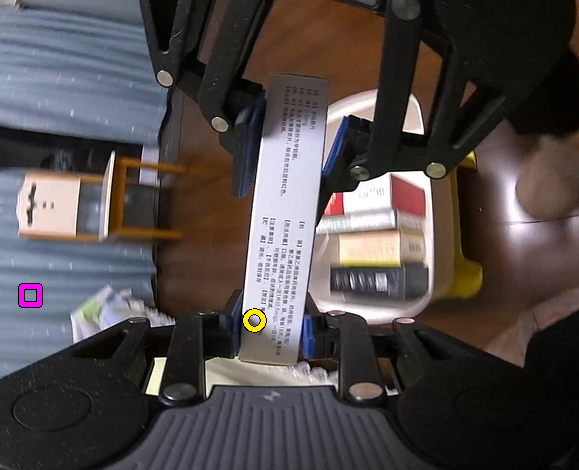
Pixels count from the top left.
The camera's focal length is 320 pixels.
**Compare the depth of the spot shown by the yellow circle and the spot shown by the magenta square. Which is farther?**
spot shown by the magenta square

